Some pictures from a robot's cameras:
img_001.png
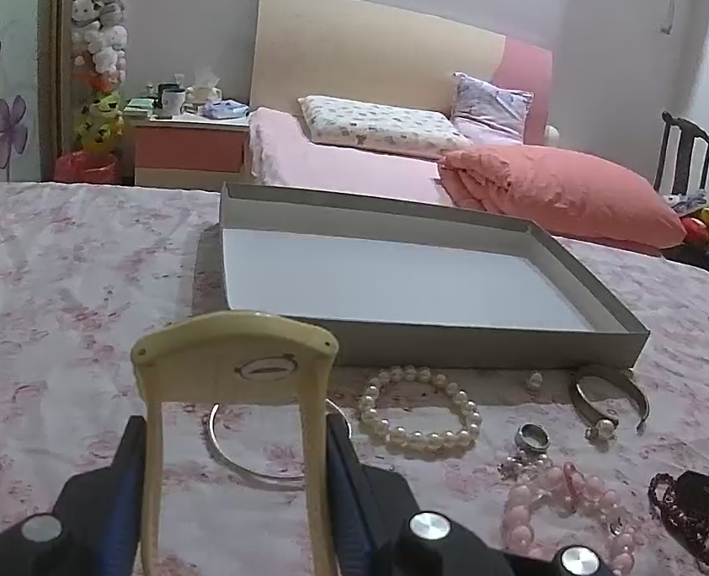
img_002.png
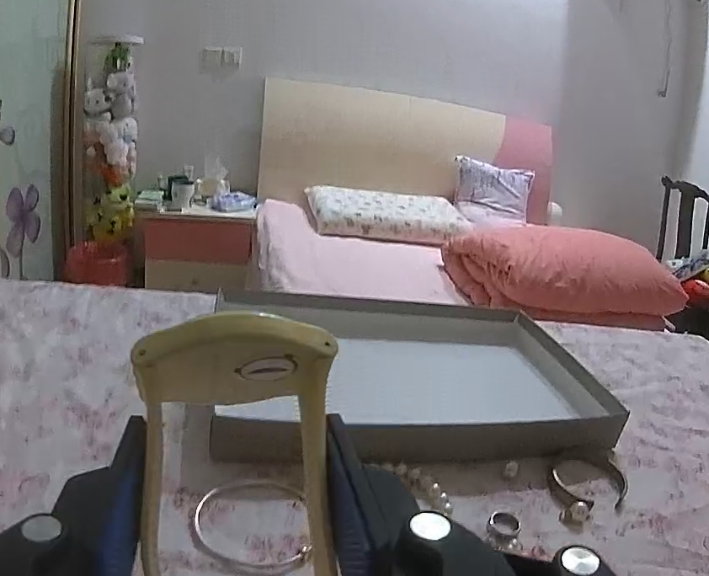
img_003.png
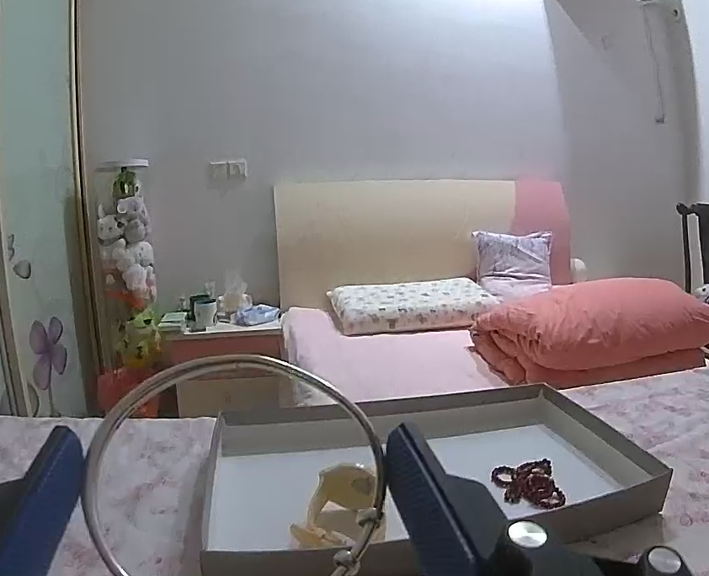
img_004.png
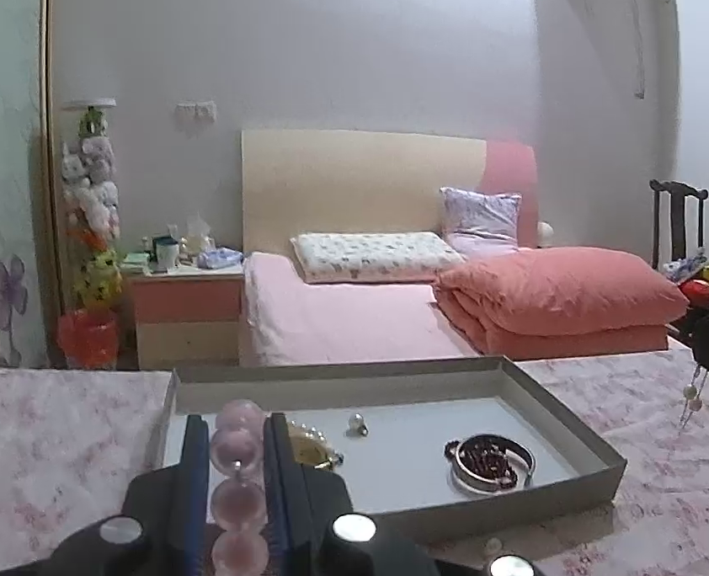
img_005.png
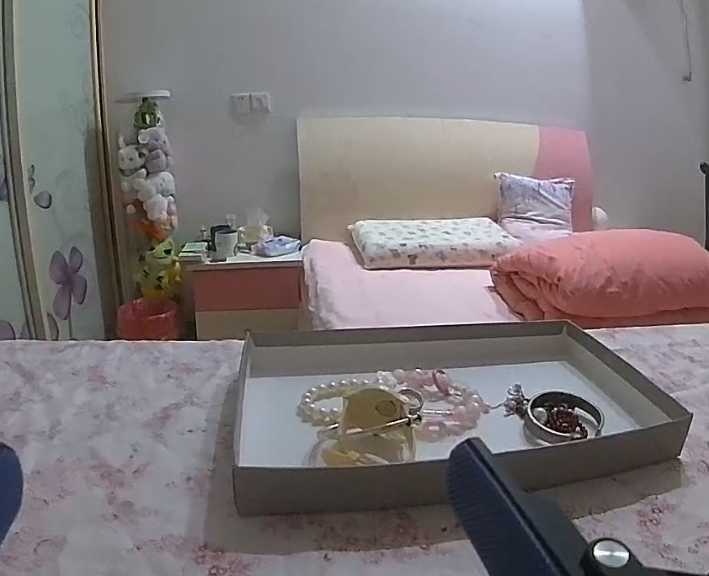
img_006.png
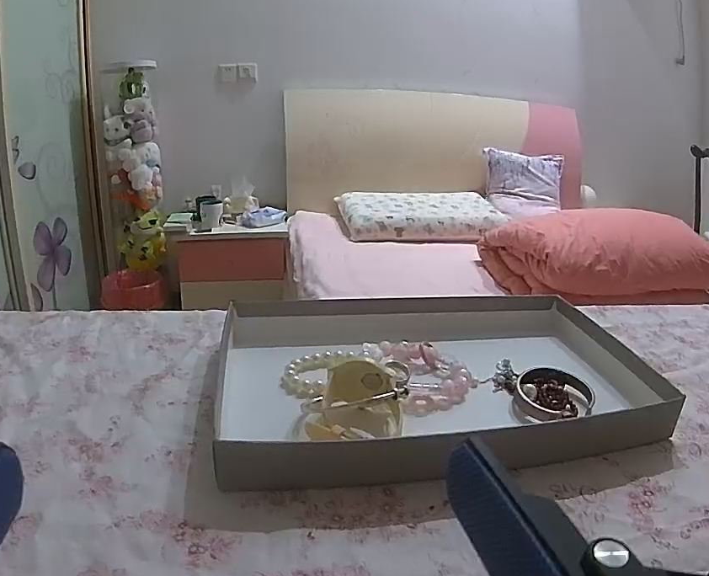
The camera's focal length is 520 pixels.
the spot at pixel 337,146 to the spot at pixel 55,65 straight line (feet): 4.1
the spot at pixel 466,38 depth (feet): 7.3
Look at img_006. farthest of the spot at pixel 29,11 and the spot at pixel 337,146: spot at pixel 337,146
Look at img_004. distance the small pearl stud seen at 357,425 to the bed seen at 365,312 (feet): 4.1
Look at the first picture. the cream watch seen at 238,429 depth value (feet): 0.8
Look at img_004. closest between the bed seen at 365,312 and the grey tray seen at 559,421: grey tray
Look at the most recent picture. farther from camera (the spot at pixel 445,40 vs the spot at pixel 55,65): spot at pixel 445,40
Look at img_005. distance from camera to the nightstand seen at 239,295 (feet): 6.7
